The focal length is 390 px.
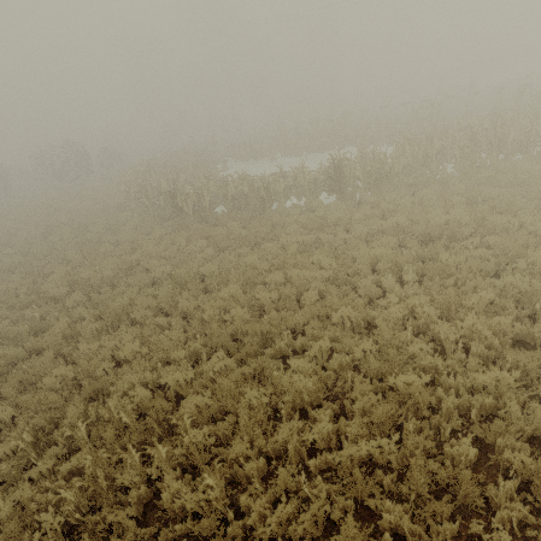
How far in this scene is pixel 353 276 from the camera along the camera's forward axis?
412 inches

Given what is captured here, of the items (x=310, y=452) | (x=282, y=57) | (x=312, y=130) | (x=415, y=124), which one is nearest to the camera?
(x=310, y=452)

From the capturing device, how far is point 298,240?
12.9 meters

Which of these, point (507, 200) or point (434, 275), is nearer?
point (434, 275)

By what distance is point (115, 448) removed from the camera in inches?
256

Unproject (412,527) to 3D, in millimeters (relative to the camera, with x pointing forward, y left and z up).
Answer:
(4170, -1678, -3032)

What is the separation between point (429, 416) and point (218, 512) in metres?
3.43

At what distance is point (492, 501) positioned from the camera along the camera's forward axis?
13.8ft

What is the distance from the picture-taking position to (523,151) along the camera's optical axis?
1735cm

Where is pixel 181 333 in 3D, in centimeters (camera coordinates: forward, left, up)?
(963, 214, -157)

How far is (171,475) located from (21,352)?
279 inches

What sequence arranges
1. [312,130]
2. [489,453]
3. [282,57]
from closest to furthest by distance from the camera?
[489,453] < [312,130] < [282,57]

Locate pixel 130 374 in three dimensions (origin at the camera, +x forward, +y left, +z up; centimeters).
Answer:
(815, 284, -217)

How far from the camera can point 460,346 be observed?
6.53m

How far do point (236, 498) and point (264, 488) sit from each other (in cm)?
41

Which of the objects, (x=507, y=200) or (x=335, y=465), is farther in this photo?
(x=507, y=200)

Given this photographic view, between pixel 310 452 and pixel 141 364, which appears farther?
pixel 141 364

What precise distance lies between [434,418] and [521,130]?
17.1 m
